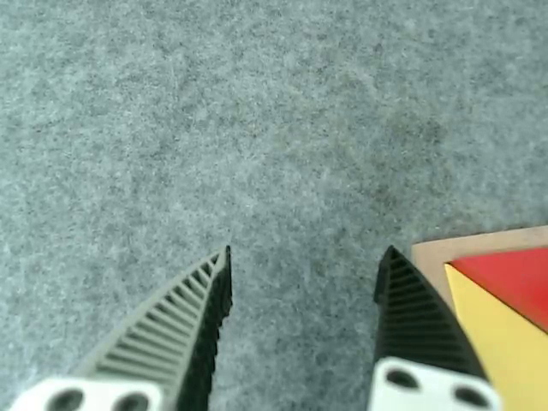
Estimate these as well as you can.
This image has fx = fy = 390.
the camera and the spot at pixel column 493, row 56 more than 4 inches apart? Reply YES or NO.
YES
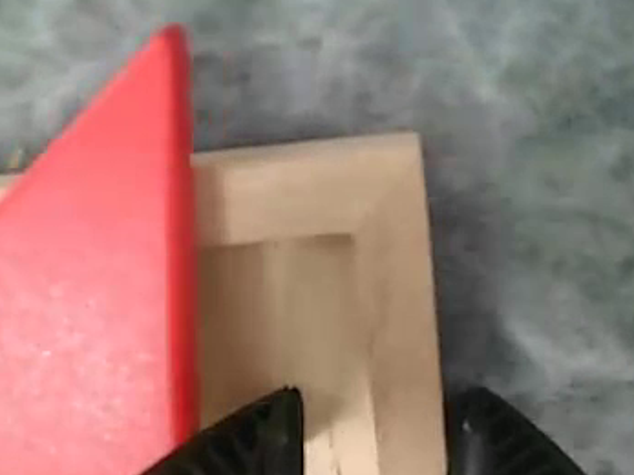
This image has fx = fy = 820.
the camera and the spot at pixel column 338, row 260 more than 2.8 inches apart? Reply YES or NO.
YES
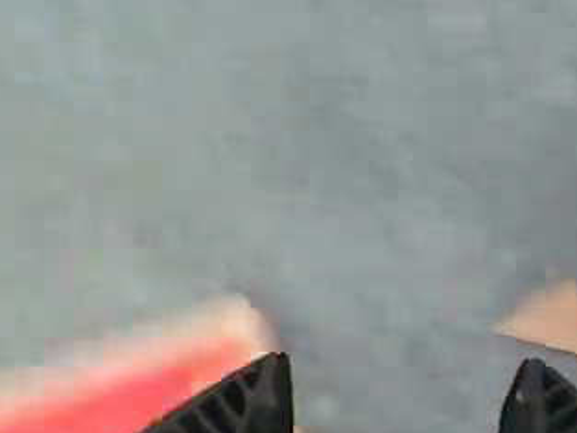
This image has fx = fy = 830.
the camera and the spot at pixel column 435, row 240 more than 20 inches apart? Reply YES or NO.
NO
